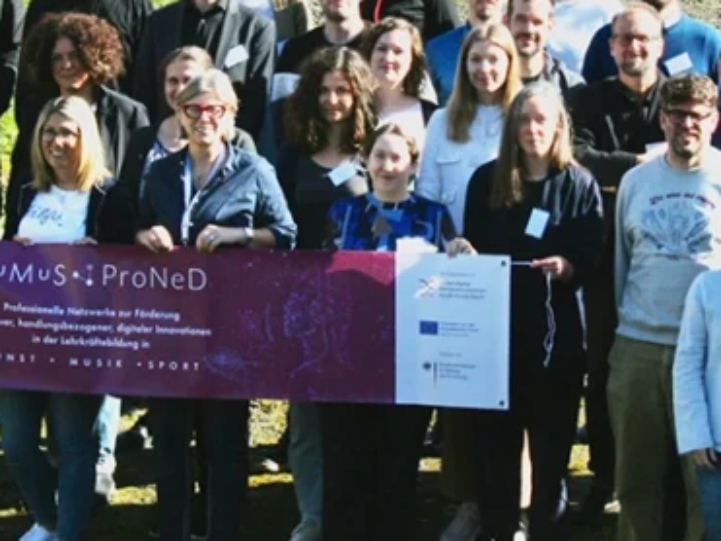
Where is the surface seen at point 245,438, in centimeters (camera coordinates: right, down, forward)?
(-48, 71, 941)

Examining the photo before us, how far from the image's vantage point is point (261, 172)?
30.6 feet

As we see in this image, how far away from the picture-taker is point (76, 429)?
9.52 metres

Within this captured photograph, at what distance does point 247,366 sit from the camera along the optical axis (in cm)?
921

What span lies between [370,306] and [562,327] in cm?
79

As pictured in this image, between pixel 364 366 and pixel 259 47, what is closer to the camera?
pixel 364 366

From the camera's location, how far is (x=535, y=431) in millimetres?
9044

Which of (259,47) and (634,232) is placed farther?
(259,47)

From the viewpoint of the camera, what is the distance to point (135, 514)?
10.3 meters

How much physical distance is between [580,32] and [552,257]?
2346 mm

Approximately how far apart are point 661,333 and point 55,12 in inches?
147

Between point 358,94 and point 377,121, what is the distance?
23 cm

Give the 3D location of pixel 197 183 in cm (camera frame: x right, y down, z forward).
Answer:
(-68, -36, 931)

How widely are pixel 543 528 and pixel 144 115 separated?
8.71ft

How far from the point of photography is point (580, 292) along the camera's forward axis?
902 centimetres

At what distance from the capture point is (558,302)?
8.89m

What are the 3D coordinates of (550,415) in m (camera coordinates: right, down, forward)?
(0.77, 0.59, 9.02)

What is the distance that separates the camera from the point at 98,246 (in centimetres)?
935

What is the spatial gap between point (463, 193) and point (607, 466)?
5.13 feet

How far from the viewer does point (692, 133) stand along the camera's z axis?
8432 mm

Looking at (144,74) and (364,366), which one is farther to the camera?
(144,74)
